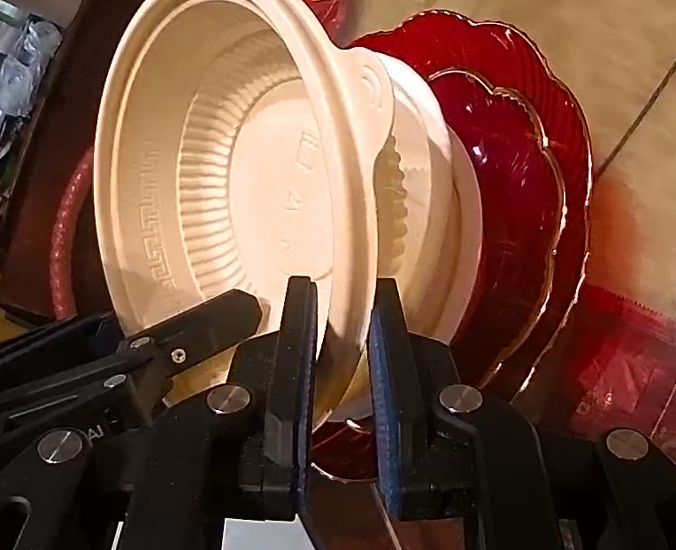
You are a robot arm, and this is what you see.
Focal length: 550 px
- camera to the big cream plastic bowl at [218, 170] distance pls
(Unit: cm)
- around 21.4 cm
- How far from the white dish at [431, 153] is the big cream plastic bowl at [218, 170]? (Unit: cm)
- around 10.2 cm
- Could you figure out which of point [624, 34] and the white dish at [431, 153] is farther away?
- point [624, 34]
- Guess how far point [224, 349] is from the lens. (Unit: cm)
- around 19.1 cm
